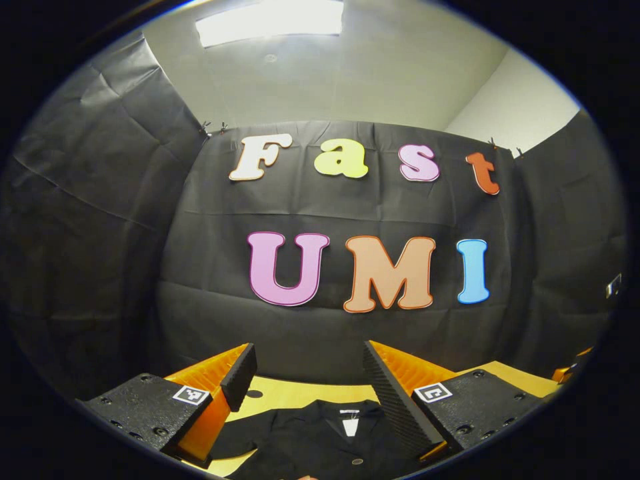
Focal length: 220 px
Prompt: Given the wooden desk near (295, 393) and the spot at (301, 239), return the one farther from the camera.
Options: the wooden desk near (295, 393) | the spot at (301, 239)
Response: the spot at (301, 239)

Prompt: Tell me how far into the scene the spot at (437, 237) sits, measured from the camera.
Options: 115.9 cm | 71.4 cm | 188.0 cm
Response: 71.4 cm

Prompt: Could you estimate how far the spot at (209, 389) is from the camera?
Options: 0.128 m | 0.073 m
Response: 0.073 m

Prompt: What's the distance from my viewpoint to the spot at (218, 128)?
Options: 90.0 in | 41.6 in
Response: 41.6 in

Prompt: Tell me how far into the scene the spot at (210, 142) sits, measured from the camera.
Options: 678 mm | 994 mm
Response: 994 mm

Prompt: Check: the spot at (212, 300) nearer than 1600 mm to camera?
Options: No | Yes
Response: Yes

